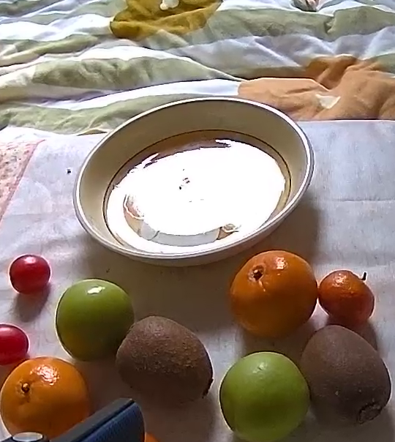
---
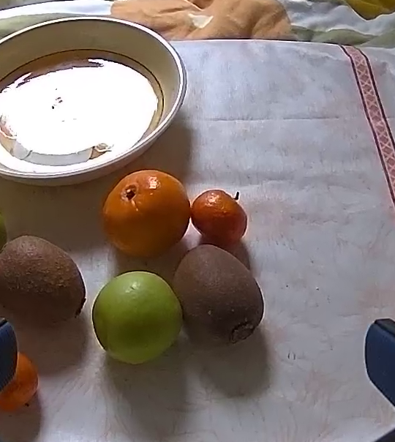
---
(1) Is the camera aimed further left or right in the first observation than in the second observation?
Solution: Left.
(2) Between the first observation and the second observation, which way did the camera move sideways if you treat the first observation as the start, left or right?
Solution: Right.
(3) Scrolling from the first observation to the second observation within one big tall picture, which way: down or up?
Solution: Down.
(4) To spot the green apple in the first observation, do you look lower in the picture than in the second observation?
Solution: Yes.
